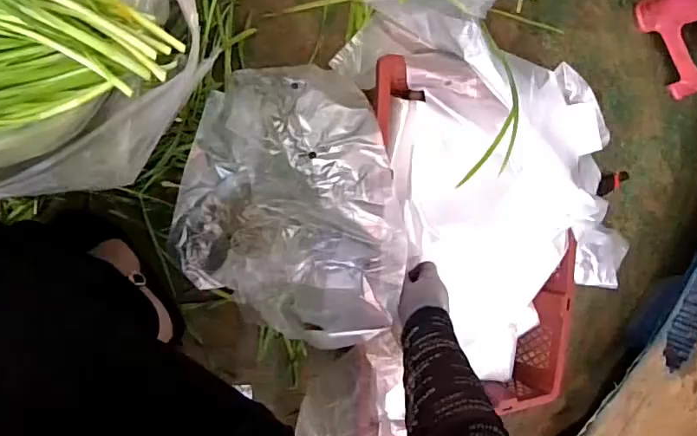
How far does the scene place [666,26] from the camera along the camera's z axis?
0.915 meters

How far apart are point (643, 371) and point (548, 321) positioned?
0.279 metres

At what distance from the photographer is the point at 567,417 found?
93.3 cm

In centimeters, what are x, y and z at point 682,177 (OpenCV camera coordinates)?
(77.7, -6.7, 105.7)

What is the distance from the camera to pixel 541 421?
89.4 centimetres

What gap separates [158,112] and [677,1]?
40.44 inches

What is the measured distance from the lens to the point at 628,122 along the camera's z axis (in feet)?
3.172

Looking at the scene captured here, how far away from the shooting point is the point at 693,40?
1.063 metres

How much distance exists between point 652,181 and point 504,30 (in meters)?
0.487

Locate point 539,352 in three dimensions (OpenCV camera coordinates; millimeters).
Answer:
(300, 216, 779)

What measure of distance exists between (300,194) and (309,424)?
11.53 inches

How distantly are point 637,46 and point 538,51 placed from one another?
305 millimetres

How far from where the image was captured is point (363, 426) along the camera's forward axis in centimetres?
61.0

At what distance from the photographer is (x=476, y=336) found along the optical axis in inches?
29.75

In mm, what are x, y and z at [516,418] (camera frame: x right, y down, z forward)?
(300, 360, 867)

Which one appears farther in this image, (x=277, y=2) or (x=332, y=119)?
(x=277, y=2)

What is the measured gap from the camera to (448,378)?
46.6 cm

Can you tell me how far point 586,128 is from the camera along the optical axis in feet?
2.292

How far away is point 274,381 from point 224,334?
9.9 centimetres
